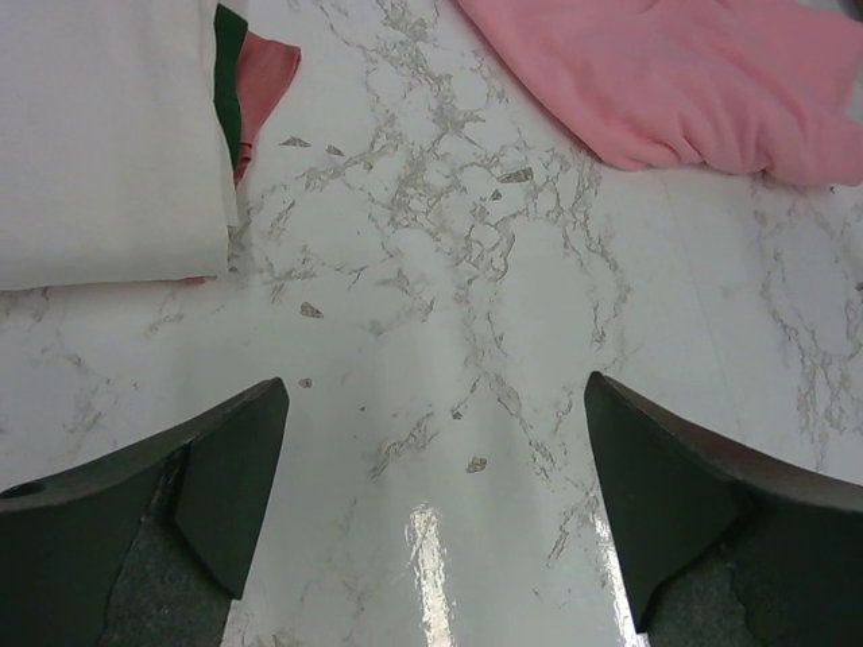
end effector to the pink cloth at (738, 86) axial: 25.8 cm
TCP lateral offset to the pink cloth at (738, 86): 19.8 cm to the right
